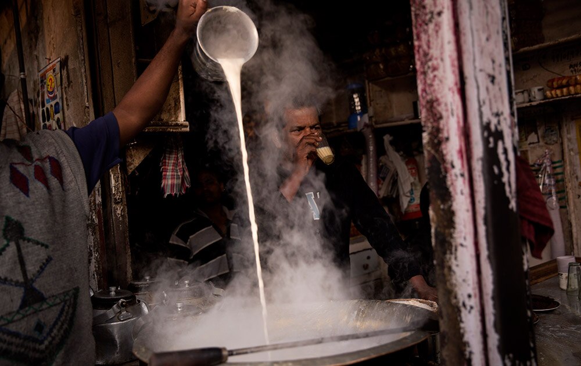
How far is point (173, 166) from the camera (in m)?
2.840
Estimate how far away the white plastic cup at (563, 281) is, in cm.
259.4
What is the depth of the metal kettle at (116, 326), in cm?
174.2
